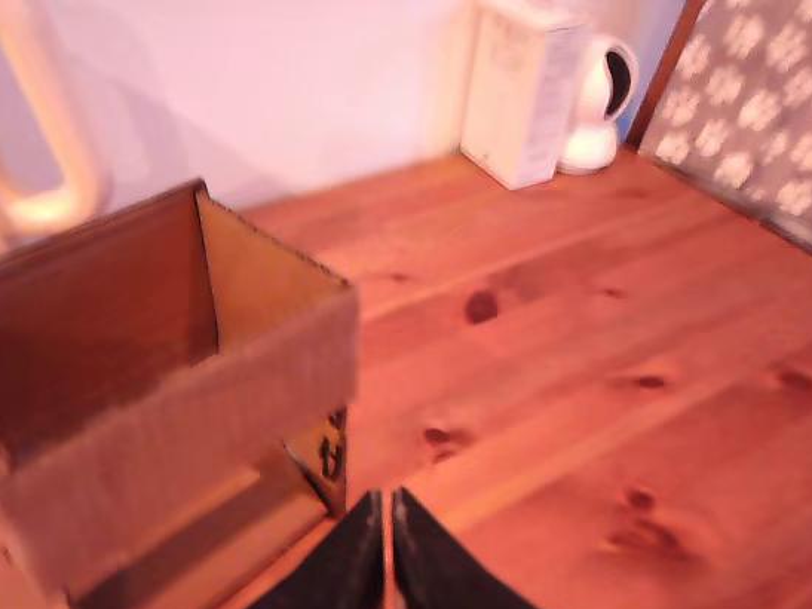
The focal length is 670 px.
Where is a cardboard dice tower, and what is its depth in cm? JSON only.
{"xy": [103, 386], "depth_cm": 37.0}
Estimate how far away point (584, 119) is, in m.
0.69
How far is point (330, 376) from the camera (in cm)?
30.5
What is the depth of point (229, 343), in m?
0.40
